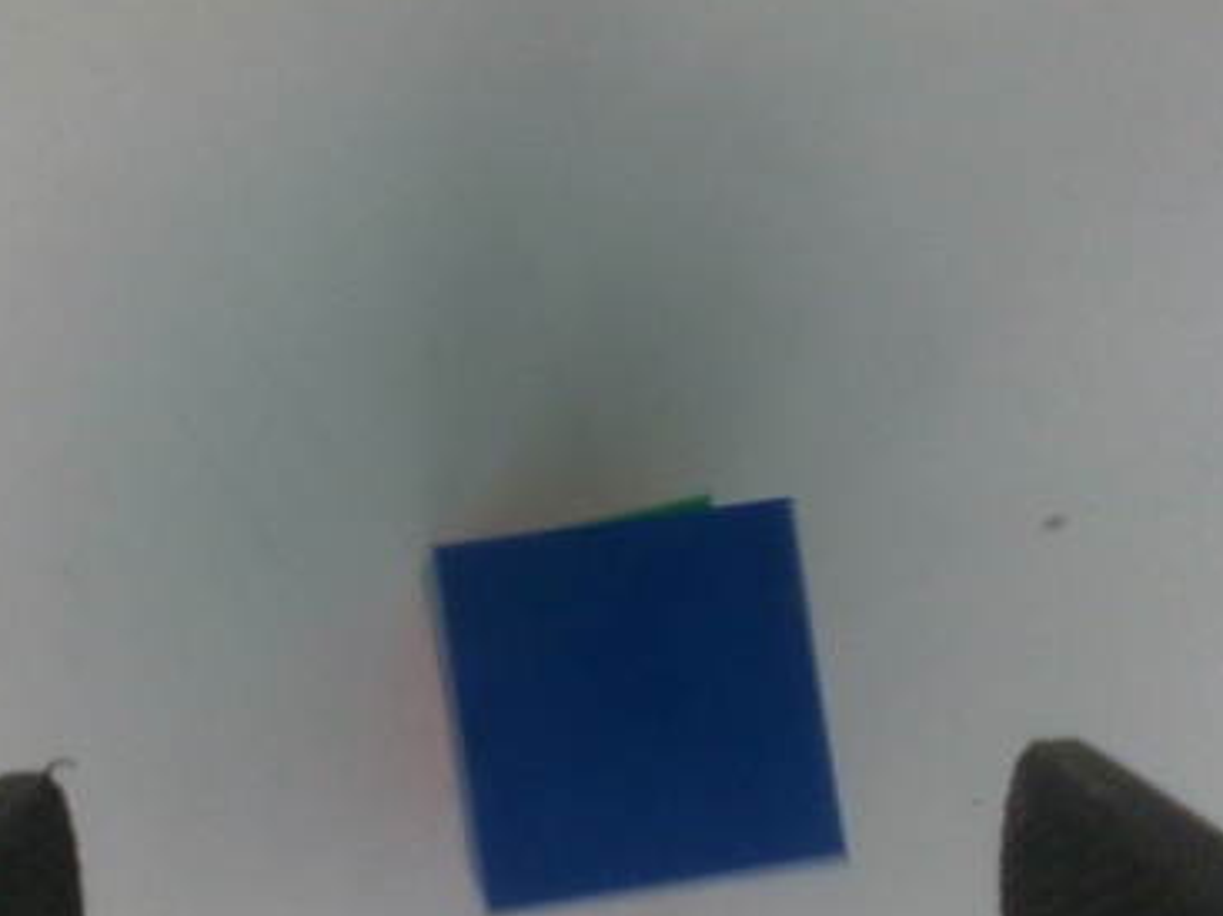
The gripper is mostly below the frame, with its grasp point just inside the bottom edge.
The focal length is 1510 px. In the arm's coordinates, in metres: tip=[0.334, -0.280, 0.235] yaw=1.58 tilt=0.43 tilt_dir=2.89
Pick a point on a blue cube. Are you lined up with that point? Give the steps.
Blue cube: at (643, 750)
Going straight down, the gripper lands at: (407, 681)
Error right in the picture: about 0.028 m
Error up in the picture: about -0.002 m
Picture right, in the arm's axes = (cos(yaw), sin(yaw)) = (cos(1.58), sin(1.58)) = (-0.009, 1.000)
Picture up, in the arm's axes = (-sin(yaw), cos(yaw)) = (-1.000, -0.009)
Move = error right * picture right + error up * picture up = 0.028 * (-0.009, 1.000) + (-0.002) * (-1.000, -0.009) = (0.002, 0.028) m
Goal = tip + move = (0.334, -0.280) + (0.002, 0.028) = (0.336, -0.252) m
Length of the move = sqrt(0.002^2 + 0.028^2) = 0.028 m
Lined up (within 0.02 m)? 0.028 >= 0.02, so no
